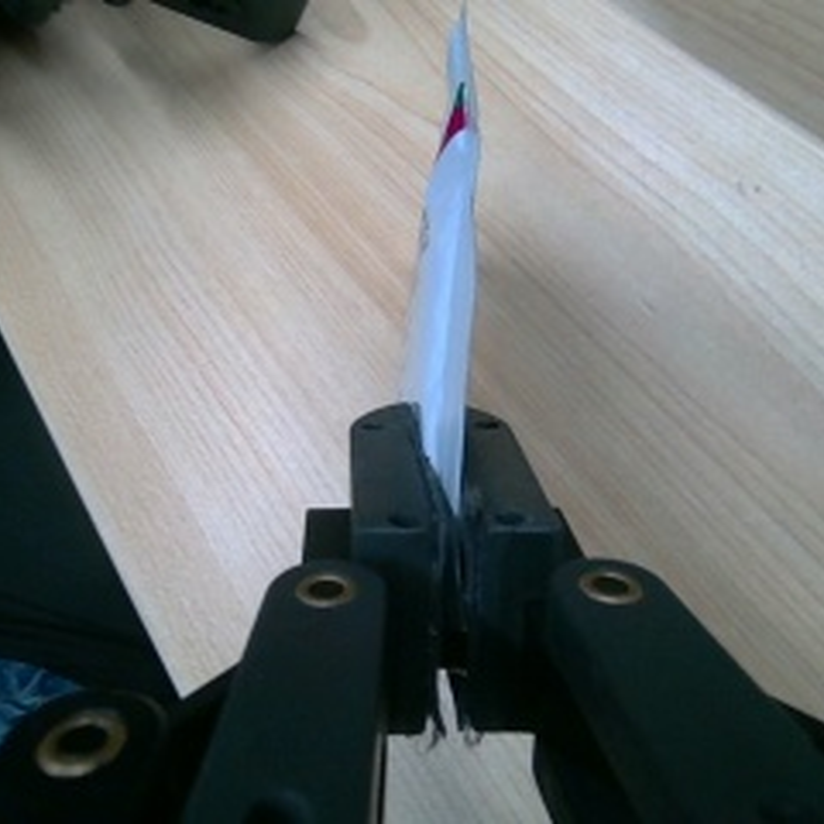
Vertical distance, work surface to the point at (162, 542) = 0.0cm
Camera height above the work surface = 14.2cm
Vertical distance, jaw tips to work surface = 3.7cm
